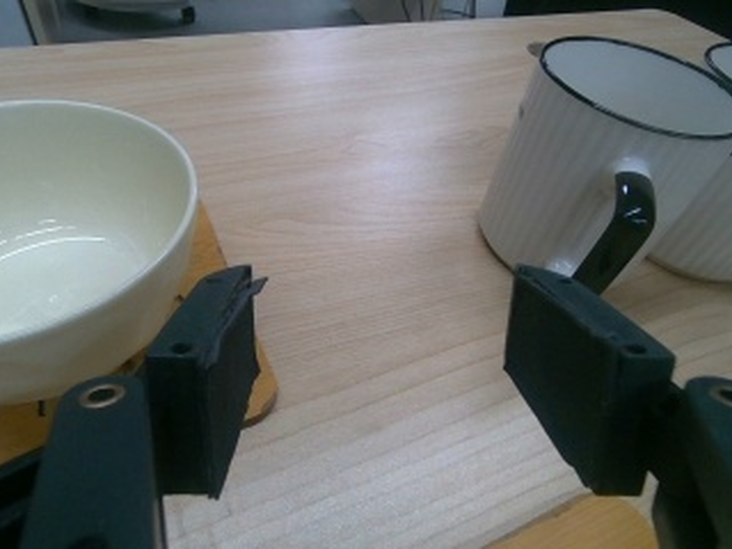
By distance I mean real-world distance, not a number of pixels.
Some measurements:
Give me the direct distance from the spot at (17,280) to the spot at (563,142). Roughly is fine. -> 0.23 m
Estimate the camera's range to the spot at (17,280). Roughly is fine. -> 0.19 m
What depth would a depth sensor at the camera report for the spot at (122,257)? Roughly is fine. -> 0.21 m
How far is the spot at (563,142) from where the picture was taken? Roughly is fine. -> 0.21 m
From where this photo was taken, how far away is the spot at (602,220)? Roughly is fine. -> 0.22 m
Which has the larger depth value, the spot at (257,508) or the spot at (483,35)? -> the spot at (483,35)
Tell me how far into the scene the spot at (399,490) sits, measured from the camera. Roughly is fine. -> 0.18 m
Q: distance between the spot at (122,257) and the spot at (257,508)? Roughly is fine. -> 0.12 m
